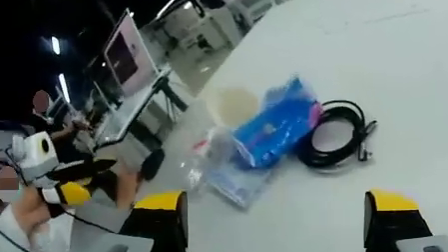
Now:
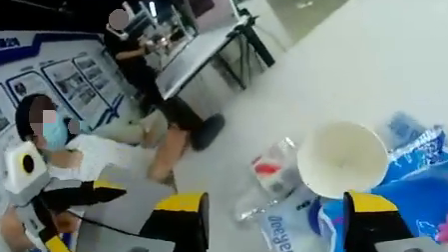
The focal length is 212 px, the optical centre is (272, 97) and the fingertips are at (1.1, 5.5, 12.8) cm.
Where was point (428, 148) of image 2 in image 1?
[287, 87]
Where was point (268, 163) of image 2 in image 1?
[200, 141]
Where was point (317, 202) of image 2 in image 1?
[237, 148]
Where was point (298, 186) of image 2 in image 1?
[224, 151]
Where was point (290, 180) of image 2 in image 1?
[218, 148]
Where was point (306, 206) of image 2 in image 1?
[234, 159]
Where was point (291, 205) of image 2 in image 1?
[224, 163]
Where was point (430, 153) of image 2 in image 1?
[287, 89]
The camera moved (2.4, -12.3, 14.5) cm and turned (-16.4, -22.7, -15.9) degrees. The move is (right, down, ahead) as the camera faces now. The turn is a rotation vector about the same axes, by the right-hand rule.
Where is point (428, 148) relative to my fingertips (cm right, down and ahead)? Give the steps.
Match in image 1: (287, 87)
Lens distortion: too large to triangulate
Depth by eye ≈ 15.2 cm
Right of the camera ≈ 14.4 cm
Down from the camera ≈ 4.7 cm
From the fingertips = (right, down, depth) - fingertips = (14.4, 4.7, 15.2) - (1.1, 5.5, 12.8) = (13.3, -0.8, 2.4) cm
Would the fingertips close on that exact spot? no
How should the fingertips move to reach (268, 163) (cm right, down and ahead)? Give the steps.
Match in image 1: (200, 141)
Lens distortion: small
Corrected for the turn = (200, 141) rotated by (16.4, 22.7, 15.9) degrees = (286, 70)
Parallax in y = 70 - 163 = -93 px
Pixels from centre = 70 - 97 = -27 px
Depth = (focal length × move down - pixels from centre × move ahead) / parallax = (212 × (-12.3) - (-27) × 14.5) / (-93) = (-2607.6 - (-391.5)) / (-93) = -2216.1 / (-93) = 23.8 cm
Right of the camera ≈ -0.4 cm
Down from the camera ≈ 7.6 cm
From the fingertips = (right, down, depth) - fingertips = (-0.4, 7.6, 23.8) - (1.1, 5.5, 12.8) = (-1.5, 2.1, 11.0) cm
Would the fingertips close on that exact spot? no
